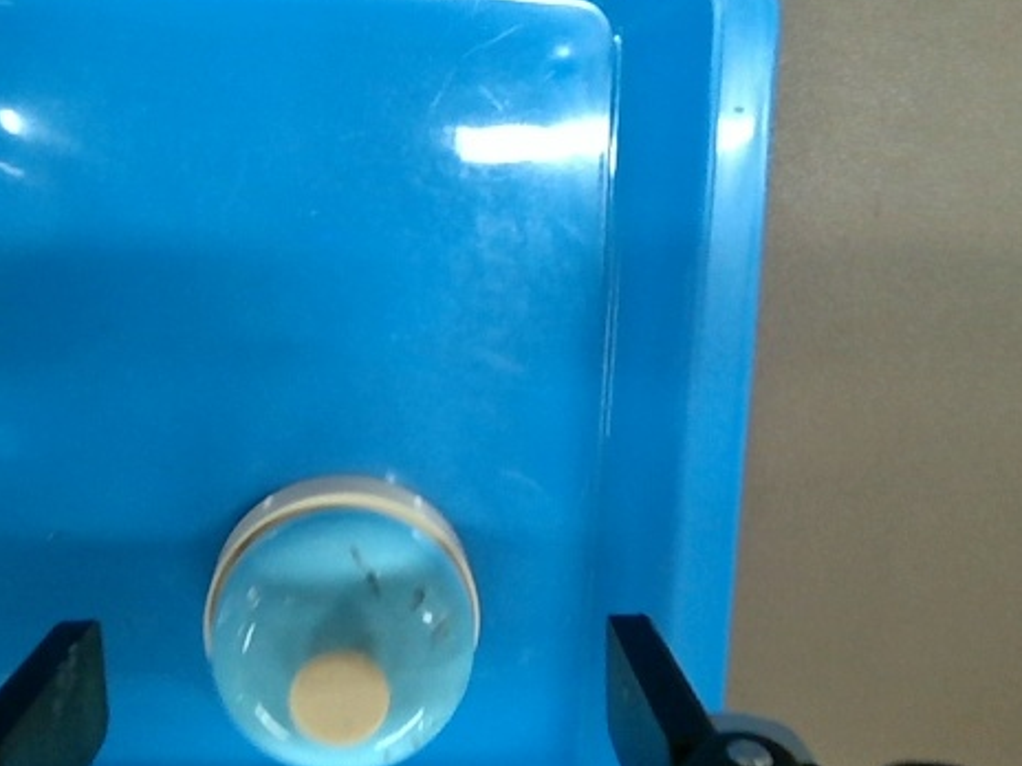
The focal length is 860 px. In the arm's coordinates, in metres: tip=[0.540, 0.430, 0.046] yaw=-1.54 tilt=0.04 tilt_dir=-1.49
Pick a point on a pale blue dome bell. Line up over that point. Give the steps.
Pale blue dome bell: at (344, 652)
Spot straight below the gripper: (355, 606)
Gap right in the picture ≈ -0.002 m
Gap up in the picture ≈ -0.008 m
Picture right, in the arm's axes = (cos(yaw), sin(yaw)) = (cos(-1.54), sin(-1.54)) = (0.031, -1.000)
Picture up, in the arm's axes = (-sin(yaw), cos(yaw)) = (1.000, 0.031)
Move = gap right × picture right + gap up × picture up = -0.002 × (0.031, -1.000) + (-0.008) × (1.000, 0.031) = (-0.008, 0.002) m
Goal = tip + move = (0.540, 0.430) + (-0.008, 0.002) = (0.532, 0.432) m
Distance to move = √((-0.008)² + 0.002²) = 0.008 m
Lined up to begin with (within 0.02 m)? 0.008 < 0.02, so yes
